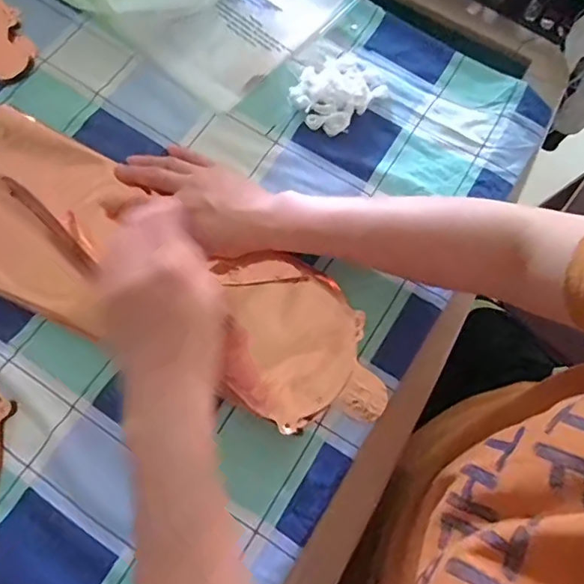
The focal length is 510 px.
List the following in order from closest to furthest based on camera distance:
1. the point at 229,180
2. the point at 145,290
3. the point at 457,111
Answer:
the point at 145,290 → the point at 229,180 → the point at 457,111

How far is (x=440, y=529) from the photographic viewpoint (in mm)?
370

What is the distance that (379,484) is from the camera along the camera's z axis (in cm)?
49.4

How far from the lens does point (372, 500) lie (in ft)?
1.608

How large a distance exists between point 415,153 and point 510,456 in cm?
29.2

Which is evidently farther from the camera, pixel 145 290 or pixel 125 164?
pixel 125 164

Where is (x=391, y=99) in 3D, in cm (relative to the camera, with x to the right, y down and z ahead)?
(10.3, -19.9, 50.4)

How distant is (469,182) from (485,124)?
0.231ft

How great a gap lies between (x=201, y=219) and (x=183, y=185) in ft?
0.133

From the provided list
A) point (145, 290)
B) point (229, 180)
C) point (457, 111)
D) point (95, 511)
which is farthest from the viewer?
point (457, 111)

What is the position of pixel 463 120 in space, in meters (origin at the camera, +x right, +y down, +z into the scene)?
(0.179, -0.179, 0.508)

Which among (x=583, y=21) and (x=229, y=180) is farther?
(x=583, y=21)

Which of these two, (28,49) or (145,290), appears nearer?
(145,290)

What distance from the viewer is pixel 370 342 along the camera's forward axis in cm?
44.9

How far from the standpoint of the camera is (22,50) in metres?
0.505

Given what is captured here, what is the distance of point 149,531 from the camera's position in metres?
0.310

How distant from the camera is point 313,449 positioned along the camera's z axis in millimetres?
428

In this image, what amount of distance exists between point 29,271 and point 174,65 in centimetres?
25.0

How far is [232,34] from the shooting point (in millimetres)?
520

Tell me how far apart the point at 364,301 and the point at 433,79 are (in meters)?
0.260

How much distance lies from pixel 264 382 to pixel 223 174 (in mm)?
189

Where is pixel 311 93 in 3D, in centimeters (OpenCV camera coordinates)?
(1.9, -19.9, 49.1)

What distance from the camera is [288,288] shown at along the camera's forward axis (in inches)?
18.02
